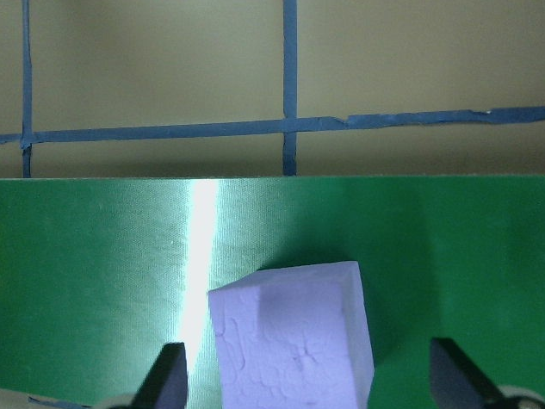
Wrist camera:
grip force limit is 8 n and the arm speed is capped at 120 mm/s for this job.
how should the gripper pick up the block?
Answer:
pinch it gently by opposite sides
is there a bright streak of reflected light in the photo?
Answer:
yes, there is
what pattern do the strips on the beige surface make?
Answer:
a grid of crossing lines
Please give distance of the purple block @ (x=295, y=338) from the spot at pixel (x=263, y=21).
Answer:
Just about 23.1 cm.
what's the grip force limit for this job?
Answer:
the grip force limit is 8 n.
